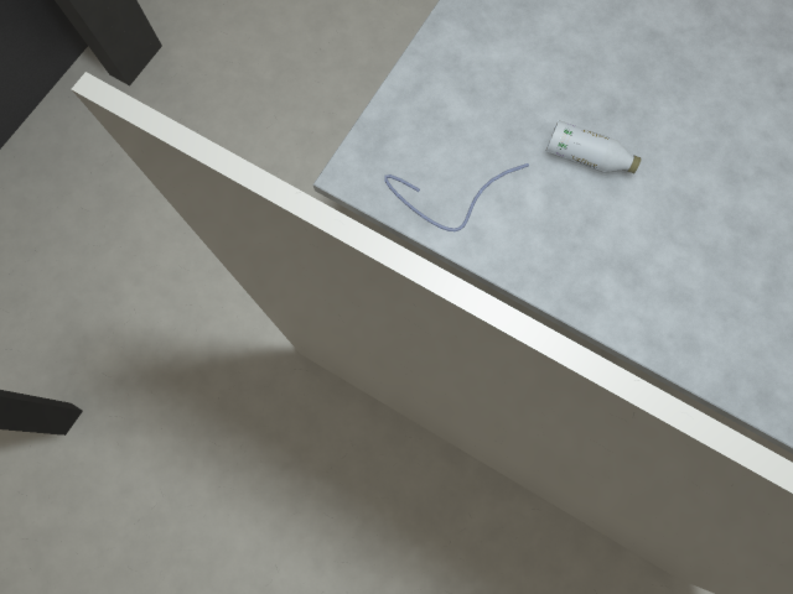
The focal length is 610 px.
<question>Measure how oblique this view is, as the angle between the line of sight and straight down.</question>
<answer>About 15 degrees.</answer>
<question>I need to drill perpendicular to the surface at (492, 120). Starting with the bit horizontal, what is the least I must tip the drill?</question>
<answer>About 90 degrees.</answer>
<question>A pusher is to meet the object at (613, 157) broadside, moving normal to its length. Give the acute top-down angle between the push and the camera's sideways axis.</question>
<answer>About 68 degrees.</answer>
